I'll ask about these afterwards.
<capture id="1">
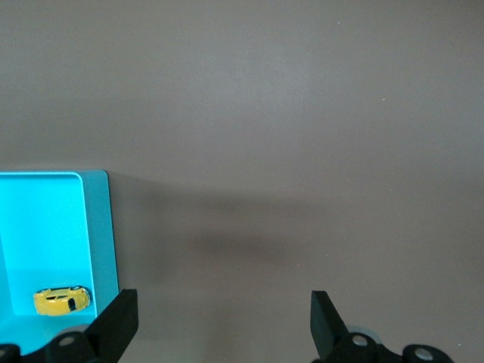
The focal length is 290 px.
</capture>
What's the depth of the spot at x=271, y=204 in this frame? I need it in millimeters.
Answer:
552mm
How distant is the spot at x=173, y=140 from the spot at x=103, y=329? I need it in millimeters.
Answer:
447mm
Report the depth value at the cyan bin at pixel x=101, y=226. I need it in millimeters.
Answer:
511mm
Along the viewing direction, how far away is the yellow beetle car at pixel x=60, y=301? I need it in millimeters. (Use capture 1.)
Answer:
551mm
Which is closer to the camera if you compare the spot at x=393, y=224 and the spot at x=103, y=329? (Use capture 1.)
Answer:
the spot at x=103, y=329
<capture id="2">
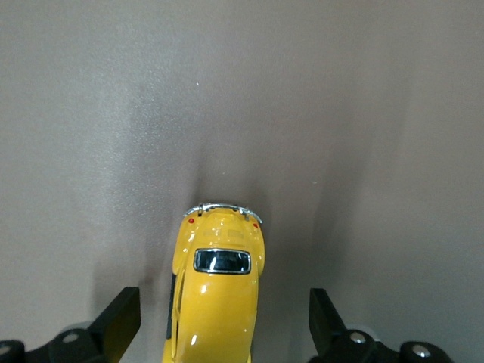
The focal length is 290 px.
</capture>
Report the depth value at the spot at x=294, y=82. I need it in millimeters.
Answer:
162mm
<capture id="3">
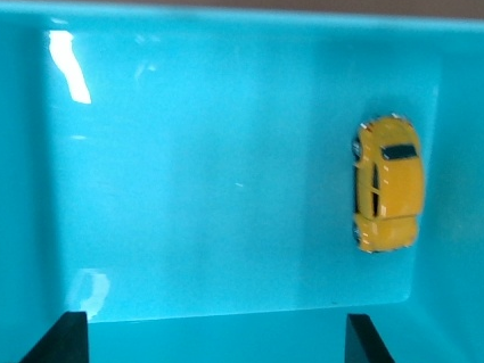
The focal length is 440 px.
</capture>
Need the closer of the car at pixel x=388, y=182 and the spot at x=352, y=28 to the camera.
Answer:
the spot at x=352, y=28
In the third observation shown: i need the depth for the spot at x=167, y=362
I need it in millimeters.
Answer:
315mm
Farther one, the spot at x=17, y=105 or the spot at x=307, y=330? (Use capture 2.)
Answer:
the spot at x=307, y=330
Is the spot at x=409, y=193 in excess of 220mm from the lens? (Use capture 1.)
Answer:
yep
